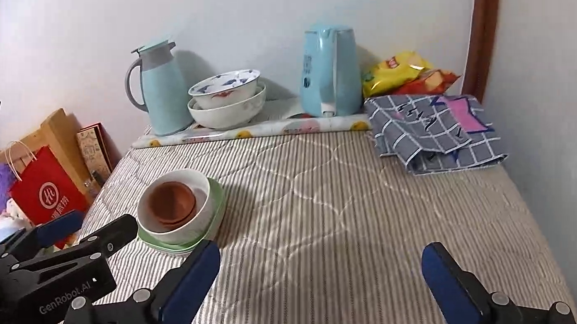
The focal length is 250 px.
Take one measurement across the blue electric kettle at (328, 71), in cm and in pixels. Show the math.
Real size: about 12.7 cm
Edge pixels: (302, 71), (360, 71)
Size in the image = 360 - 302 = 58 px
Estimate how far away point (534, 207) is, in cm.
44.3
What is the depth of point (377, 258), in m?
0.32
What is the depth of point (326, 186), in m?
0.42
